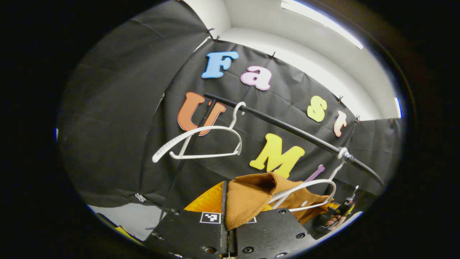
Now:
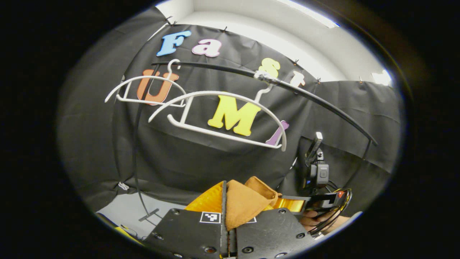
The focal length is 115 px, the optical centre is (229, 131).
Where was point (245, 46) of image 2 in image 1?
[294, 80]
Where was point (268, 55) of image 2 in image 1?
[316, 93]
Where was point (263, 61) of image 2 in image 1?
[312, 100]
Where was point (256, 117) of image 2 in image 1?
[297, 161]
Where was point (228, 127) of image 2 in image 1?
[268, 169]
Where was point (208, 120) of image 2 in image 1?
[250, 161]
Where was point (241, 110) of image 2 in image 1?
[285, 154]
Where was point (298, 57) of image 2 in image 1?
[340, 93]
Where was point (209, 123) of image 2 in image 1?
[251, 164]
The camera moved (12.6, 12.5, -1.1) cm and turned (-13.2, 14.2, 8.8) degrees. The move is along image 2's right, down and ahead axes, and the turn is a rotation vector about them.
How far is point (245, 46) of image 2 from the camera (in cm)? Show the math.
Same point in image 1: (294, 80)
Lens distortion: too large to triangulate
Depth by eye ~ 71.5 cm
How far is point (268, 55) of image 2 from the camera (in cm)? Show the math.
Same point in image 1: (316, 93)
Lens distortion: too large to triangulate
Depth by eye ~ 74.6 cm
